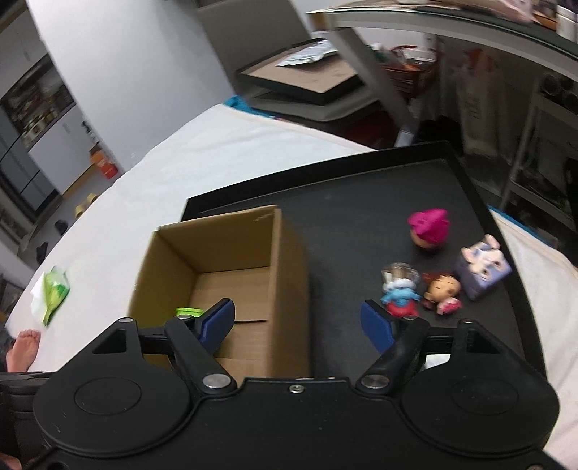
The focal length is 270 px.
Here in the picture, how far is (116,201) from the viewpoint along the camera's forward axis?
579mm

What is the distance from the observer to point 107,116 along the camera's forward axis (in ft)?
3.79

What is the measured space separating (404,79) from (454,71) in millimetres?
152

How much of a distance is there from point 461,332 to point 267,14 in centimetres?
108.5

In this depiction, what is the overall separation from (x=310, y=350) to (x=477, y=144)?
0.61m

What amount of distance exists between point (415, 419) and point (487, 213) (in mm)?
300

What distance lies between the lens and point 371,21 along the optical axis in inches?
10.84

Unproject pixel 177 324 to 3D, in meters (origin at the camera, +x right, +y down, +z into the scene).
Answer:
(-0.042, 0.030, 0.085)

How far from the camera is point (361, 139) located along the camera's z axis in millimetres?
691

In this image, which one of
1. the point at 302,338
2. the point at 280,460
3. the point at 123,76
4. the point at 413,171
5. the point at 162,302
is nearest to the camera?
the point at 280,460

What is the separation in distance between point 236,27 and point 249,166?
2.093 ft

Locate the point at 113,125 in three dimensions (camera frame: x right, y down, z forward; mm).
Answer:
(-1080, -664, 1213)

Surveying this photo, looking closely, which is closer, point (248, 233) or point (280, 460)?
point (280, 460)

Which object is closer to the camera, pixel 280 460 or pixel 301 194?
pixel 280 460

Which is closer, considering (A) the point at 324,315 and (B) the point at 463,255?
(B) the point at 463,255

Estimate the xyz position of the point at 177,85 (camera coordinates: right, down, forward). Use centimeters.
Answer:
(-73.8, -94.3, 134.5)

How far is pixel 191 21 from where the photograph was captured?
1149 mm

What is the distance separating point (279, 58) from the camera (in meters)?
0.77

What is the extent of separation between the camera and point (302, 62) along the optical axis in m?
0.68

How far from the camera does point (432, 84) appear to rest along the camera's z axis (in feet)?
1.81

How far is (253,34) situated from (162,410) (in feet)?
3.37

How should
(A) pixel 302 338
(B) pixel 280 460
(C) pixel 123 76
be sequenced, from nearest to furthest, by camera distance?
1. (B) pixel 280 460
2. (A) pixel 302 338
3. (C) pixel 123 76

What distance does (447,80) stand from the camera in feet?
2.00
